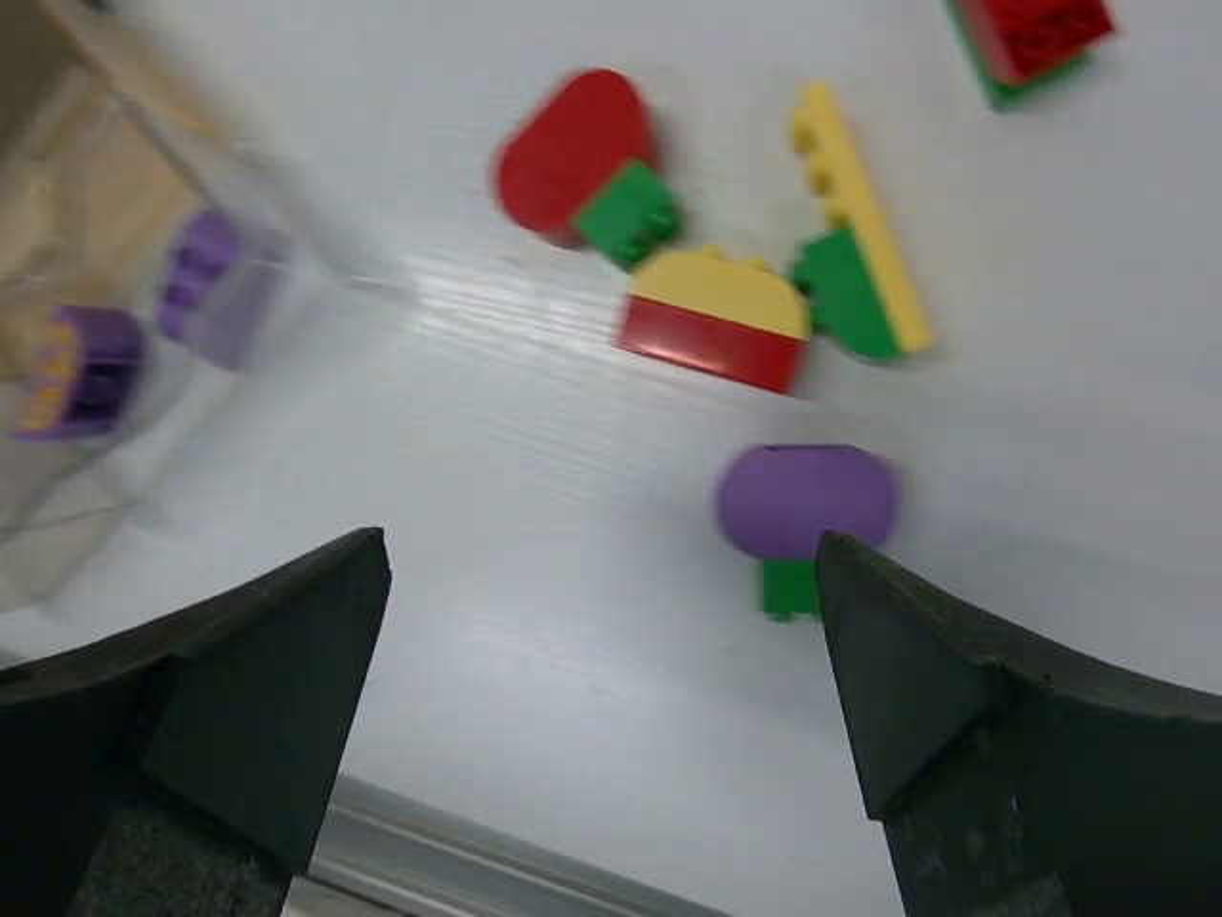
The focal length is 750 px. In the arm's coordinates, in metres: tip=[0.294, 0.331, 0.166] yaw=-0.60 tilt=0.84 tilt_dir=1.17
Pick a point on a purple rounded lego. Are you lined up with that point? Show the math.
Purple rounded lego: pixel (783, 495)
Going straight down, the gripper lands at: (699, 483)
Gap right in the picture ≈ 0.033 m
Gap up in the picture ≈ 0.000 m
Picture right, in the arm's axes = (cos(yaw), sin(yaw)) = (cos(-0.60), sin(-0.60)) = (0.825, -0.565)
Picture up, in the arm's axes = (-sin(yaw), cos(yaw)) = (0.565, 0.825)
Move = gap right · picture right + gap up · picture up = 0.033 · (0.825, -0.565) + 0.000 · (0.565, 0.825) = (0.027, -0.019) m
New position = tip + move = (0.294, 0.331) + (0.027, -0.019) = (0.321, 0.312) m
Distance to move = √(0.027² + (-0.019)²) = 0.033 m
Lined up (within 0.02 m)? 0.033 ≥ 0.02, so no
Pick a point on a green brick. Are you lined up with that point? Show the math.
Green brick: pixel (631, 218)
Going straight down, the gripper lands at: (699, 483)
Gap right in the picture ≈ -0.020 m
Gap up in the picture ≈ 0.095 m
Picture right, in the arm's axes = (cos(yaw), sin(yaw)) = (cos(-0.60), sin(-0.60)) = (0.825, -0.565)
Picture up, in the arm's axes = (-sin(yaw), cos(yaw)) = (0.565, 0.825)
Move = gap right · picture right + gap up · picture up = -0.020 · (0.825, -0.565) + 0.095 · (0.565, 0.825) = (0.037, 0.090) m
New position = tip + move = (0.294, 0.331) + (0.037, 0.090) = (0.331, 0.421) m
Distance to move = √(0.037² + 0.090²) = 0.097 m
Lined up (within 0.02 m)? 0.097 ≥ 0.02, so no
